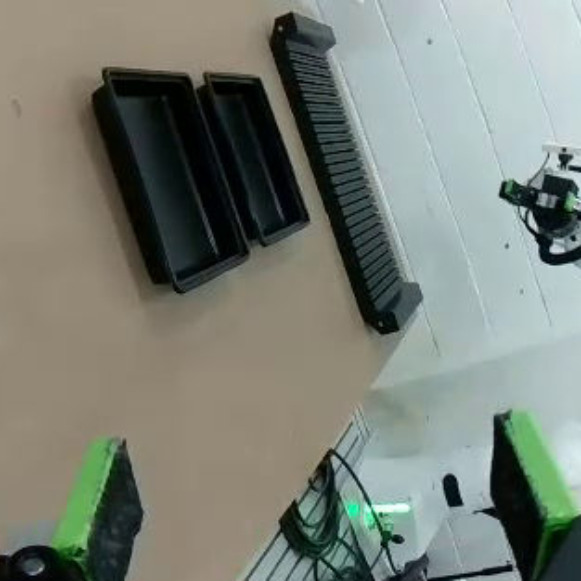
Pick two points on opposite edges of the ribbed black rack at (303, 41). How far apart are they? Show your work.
Actual span ≈ 46.8 cm
Opposite edges: (292, 13), (399, 327)
Span in the image = sqrt((399 - 292)^2 + (327 - 13)^2) = 332 px
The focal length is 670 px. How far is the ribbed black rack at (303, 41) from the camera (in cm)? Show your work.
Distance = focal length * actual span / span in the image = 670 * 46.8 / 332 = 94.4 cm
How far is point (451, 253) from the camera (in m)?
2.11
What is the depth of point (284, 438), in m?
0.65
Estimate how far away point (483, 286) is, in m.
2.09
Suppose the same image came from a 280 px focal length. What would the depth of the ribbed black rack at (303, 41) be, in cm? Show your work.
Distance = focal length * actual span / span in the image = 280 * 46.8 / 332 = 39.5 cm
